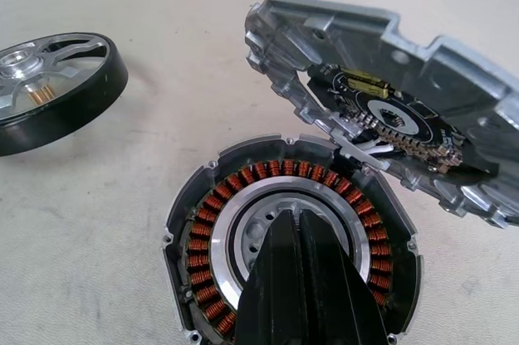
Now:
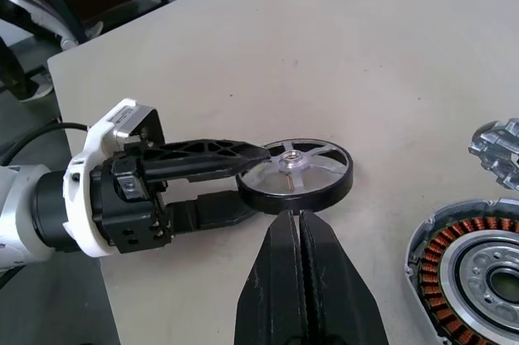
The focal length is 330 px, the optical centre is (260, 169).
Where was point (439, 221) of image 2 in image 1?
[229, 163]
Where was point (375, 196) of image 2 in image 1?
[169, 126]
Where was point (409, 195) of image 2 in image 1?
[213, 125]
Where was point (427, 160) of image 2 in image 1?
[243, 82]
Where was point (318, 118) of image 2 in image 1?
[118, 12]
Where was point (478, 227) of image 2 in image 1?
[272, 173]
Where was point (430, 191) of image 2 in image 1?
[239, 122]
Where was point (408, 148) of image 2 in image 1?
[225, 65]
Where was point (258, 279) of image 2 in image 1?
on the gripper
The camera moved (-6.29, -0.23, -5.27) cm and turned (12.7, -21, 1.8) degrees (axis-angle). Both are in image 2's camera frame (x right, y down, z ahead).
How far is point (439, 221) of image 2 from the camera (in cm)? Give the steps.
Same point in image 1: (229, 163)
Lens distortion: small
With the camera's turn undone = (229, 163) rotated by (-12.7, 21, -1.8) degrees = (355, 238)
Parallax in x = 355 − 439 = -84 px
Pixels from centre = 355 − 260 = 95 px
Depth = (focal length × move right − pixels from centre × move ahead) / parallax = (330 × (-6.29) − 95 × (-5.27)) / (-84) = (-2075.7 − (-500.65)) / (-84) = -1575.05 / (-84) = 18.8 cm
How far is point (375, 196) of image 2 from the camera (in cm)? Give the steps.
Same point in image 1: (169, 126)
Lens distortion: small
With the camera's turn undone = (169, 126) rotated by (-12.7, 21, -1.8) degrees = (293, 201)
Parallax in x = 293 − 375 = -82 px
Pixels from centre = 293 − 260 = 33 px
Depth = (focal length × move right − pixels from centre × move ahead) / parallax = (330 × (-6.29) − 33 × (-5.27)) / (-82) = (-2075.7 − (-173.91)) / (-82) = -1901.79 / (-82) = 23.2 cm
